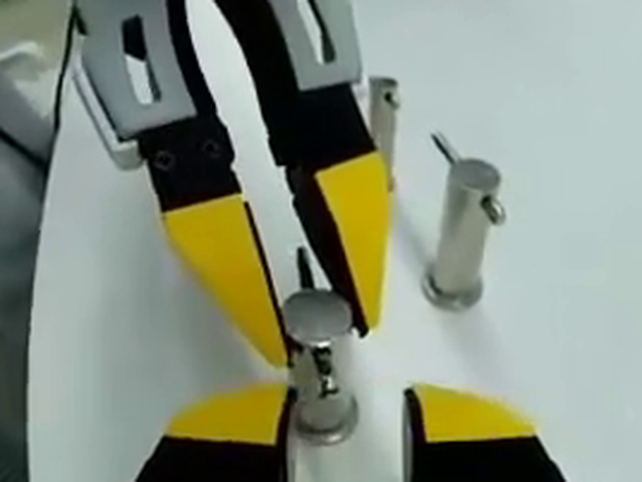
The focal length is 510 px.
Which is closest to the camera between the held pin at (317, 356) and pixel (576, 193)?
The held pin at (317, 356) sits closer.

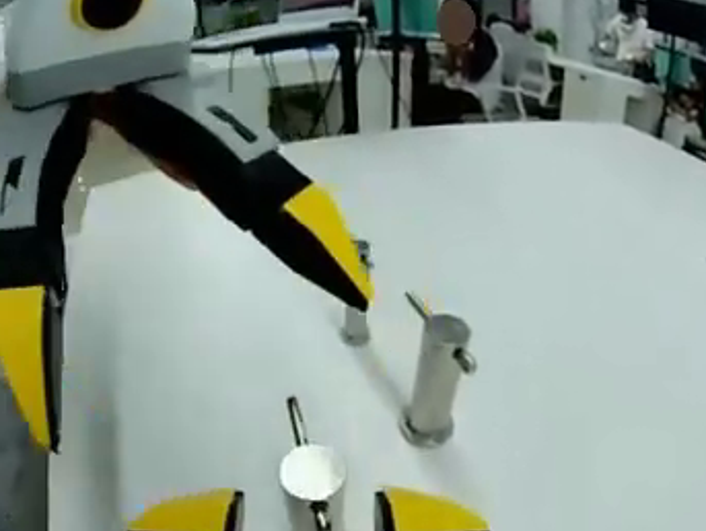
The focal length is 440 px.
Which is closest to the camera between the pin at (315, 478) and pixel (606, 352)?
The pin at (315, 478) sits closer.

